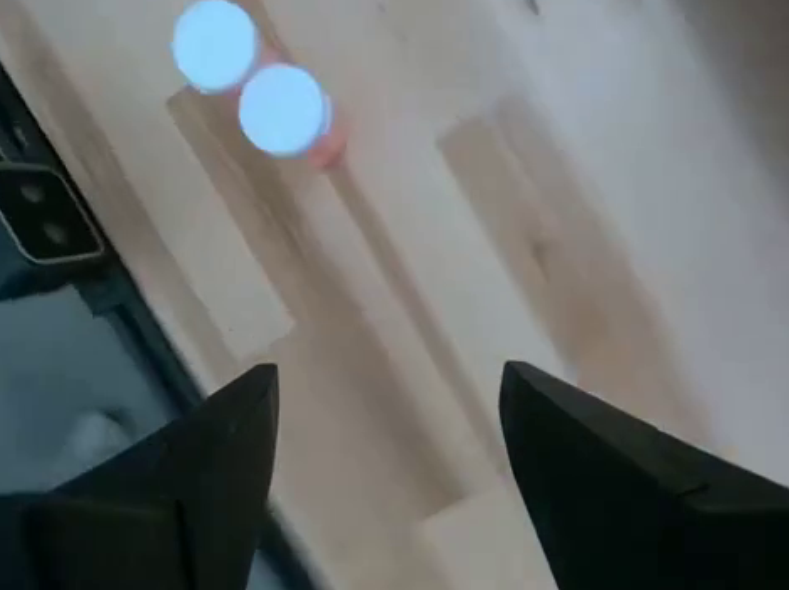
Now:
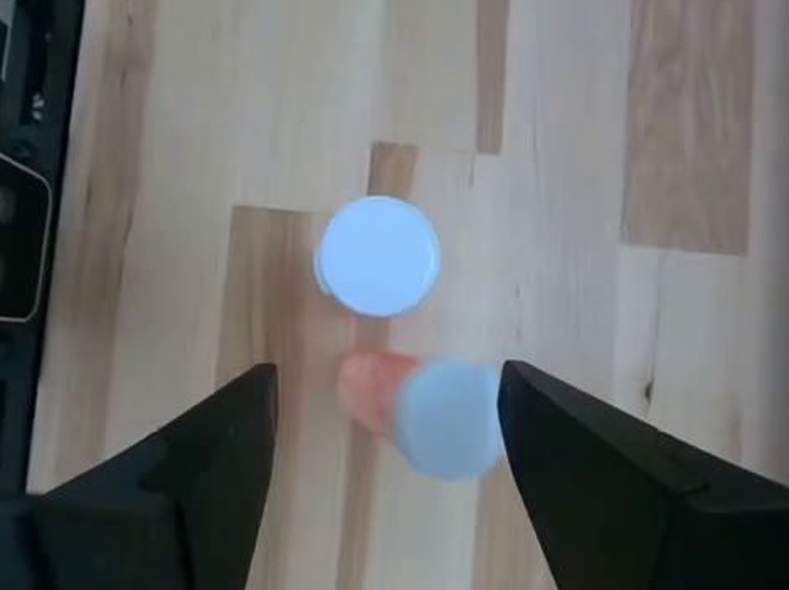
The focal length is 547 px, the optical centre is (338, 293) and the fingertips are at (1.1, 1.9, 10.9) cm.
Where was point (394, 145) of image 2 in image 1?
out of view
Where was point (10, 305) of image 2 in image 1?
[81, 246]
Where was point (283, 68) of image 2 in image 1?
out of view
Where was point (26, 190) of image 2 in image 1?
[42, 181]
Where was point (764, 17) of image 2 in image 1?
out of view
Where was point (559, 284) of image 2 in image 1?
out of view
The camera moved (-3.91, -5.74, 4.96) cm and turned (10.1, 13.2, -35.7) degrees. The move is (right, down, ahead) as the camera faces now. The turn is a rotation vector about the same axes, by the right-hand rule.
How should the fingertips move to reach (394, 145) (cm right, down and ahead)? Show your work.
In image 1: out of view, so can't triangulate
Depth ≈ 18.0 cm
Right of the camera = (x - centre x) × depth / focal length = (394 - 338) × 18.0 / 547 = 1.8 cm
Down from the camera = (y - centre y) × depth / focal length = (145 - 293) × 18.0 / 547 = -4.9 cm
From the fingertips = (right, down, depth) - fingertips = (1.8, -4.9, 18.0) - (1.1, 1.9, 10.9) = (0.7, -6.8, 7.1) cm
If I closed now, would that point be between the fingertips? no
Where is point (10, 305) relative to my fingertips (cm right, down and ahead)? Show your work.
In image 1: (81, 246)
Lens distortion: small
With the camera's turn undone = (81, 246) rotated by (-10.1, -13.2, 35.7) degrees = (-18, 139)
Disparity in y = 139 - 305 = -166 px
Pixels from centre = 139 - 293 = -154 px
Depth = (focal length × move down - pixels from centre × move ahead) / disparity = (547 × (-5.74) - (-154) × 4.96) / (-166) = (-3139.78 - (-763.84)) / (-166) = -2375.94 / (-166) = 14.3 cm
Right of the camera = (x - centre x) × depth / focal length = (10 - 338) × 14.3 / 547 = -8.6 cm
Down from the camera = (y - centre y) × depth / focal length = (305 - 293) × 14.3 / 547 = 0.3 cm
From the fingertips = (right, down, depth) - fingertips = (-8.6, 0.3, 14.3) - (1.1, 1.9, 10.9) = (-9.7, -1.6, 3.4) cm
If I closed now, would that point be between the fingertips? no
